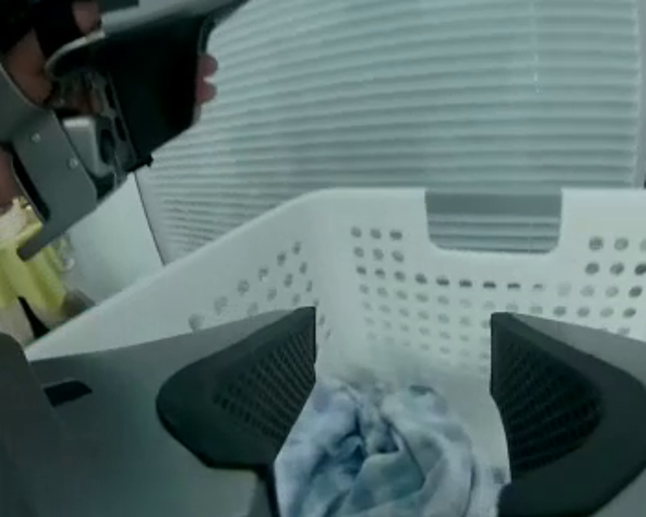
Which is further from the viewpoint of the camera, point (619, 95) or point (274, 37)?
point (274, 37)

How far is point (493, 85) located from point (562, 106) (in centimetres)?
9.3

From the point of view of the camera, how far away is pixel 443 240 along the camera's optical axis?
409 mm

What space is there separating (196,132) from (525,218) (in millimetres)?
621

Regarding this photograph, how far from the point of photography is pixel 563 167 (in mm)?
258

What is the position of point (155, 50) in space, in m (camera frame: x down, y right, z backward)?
(-0.093, -0.090, -0.109)

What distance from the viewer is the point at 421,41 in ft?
0.858

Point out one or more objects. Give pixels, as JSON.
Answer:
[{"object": "crumpled blue-and-white checked cloth", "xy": [384, 482]}]

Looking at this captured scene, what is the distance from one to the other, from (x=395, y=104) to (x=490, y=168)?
15.8 cm

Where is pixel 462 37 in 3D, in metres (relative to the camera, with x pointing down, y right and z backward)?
(-0.262, 0.160, -0.235)

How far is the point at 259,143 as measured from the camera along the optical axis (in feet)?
1.538

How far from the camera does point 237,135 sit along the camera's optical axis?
1.587ft

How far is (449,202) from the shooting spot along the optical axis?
0.370m

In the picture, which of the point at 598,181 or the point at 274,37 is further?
the point at 274,37

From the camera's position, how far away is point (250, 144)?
1.575ft

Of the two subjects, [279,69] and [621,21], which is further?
[279,69]

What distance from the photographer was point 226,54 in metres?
0.411

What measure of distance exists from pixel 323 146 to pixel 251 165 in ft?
0.524
